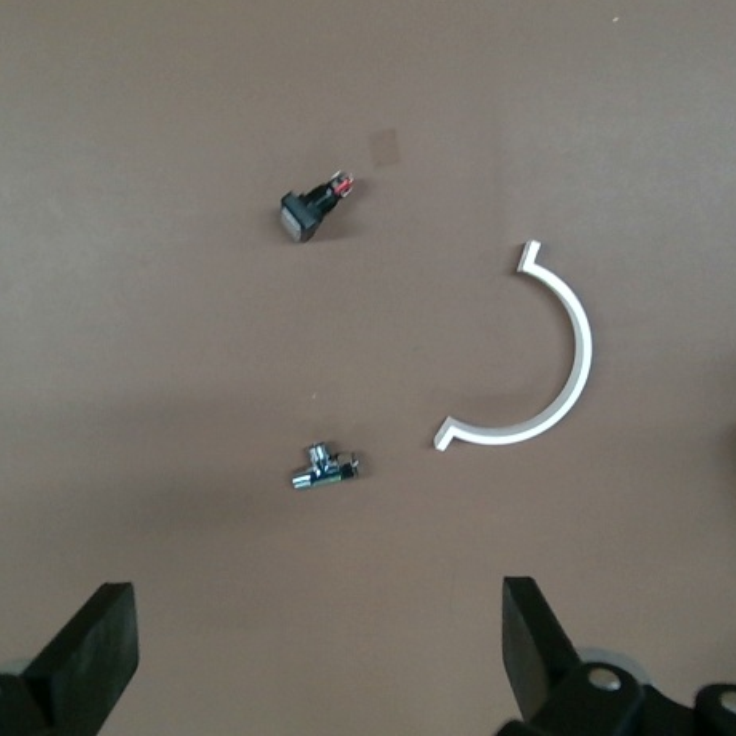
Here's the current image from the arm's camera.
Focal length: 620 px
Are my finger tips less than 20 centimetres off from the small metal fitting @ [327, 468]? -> nope
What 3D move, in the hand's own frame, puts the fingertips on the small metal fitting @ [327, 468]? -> left by 2.1 centimetres / down by 6.7 centimetres / forward by 37.7 centimetres
